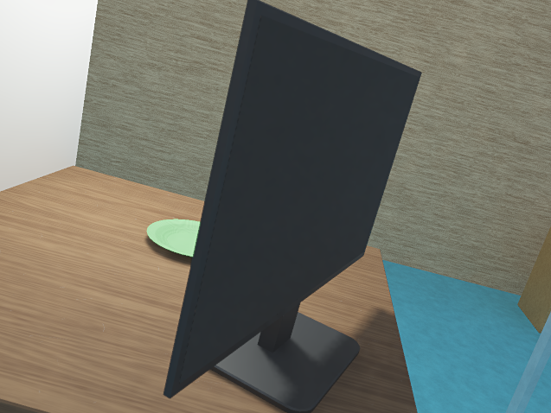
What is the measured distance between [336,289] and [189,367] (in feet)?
1.76

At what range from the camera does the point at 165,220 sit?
1.04 m

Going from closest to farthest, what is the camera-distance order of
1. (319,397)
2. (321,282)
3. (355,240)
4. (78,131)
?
(319,397)
(321,282)
(355,240)
(78,131)

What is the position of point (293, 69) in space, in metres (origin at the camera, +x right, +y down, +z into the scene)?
(0.016, -0.117, 0.433)

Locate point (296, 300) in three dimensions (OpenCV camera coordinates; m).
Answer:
(0.028, 0.124, 0.663)

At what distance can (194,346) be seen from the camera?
45.1 cm

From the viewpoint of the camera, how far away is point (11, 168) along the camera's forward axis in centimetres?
103.8

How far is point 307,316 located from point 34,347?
39.3cm

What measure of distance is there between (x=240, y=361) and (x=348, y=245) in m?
0.26

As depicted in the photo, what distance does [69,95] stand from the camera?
1185mm

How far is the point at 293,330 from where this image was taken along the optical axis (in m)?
0.76

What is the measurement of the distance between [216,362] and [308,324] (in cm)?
29.8

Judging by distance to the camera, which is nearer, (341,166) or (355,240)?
(341,166)

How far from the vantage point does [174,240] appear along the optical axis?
985mm

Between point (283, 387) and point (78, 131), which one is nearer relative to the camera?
point (283, 387)

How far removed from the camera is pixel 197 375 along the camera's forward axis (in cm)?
48.0

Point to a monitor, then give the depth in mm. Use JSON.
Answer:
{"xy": [287, 206], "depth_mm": 527}

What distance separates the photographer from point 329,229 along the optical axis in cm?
68.1
